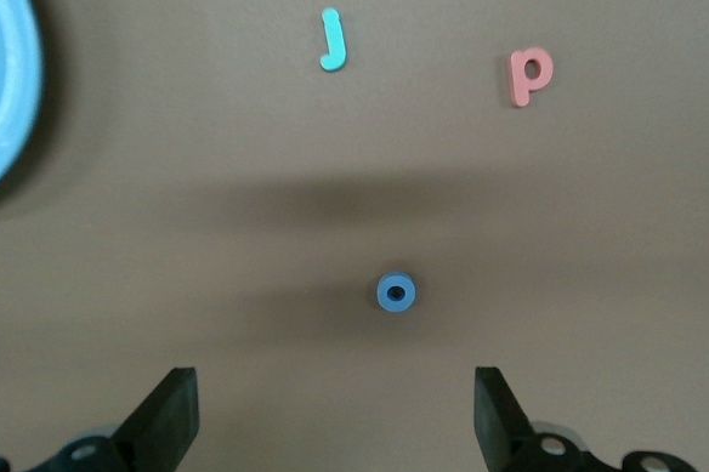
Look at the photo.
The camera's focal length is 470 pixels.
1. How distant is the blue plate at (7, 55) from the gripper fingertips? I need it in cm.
24.8 centimetres
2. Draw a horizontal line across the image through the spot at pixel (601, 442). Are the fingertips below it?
no
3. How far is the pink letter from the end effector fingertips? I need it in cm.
20.5 centimetres
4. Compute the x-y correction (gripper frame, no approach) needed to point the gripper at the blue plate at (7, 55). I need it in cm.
left 18.5 centimetres, up 13.2 centimetres
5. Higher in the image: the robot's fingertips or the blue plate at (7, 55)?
the blue plate at (7, 55)
